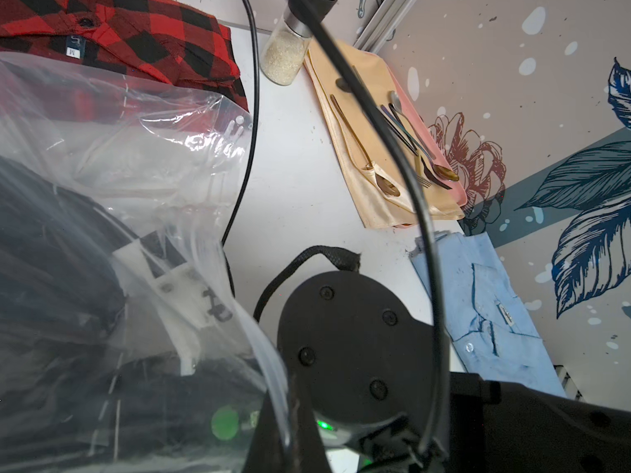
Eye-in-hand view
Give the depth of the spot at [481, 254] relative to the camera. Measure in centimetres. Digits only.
54.5
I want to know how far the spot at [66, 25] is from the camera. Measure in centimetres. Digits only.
24.7
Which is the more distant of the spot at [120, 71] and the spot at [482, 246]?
spot at [482, 246]
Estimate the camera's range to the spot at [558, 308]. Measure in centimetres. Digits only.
55.3
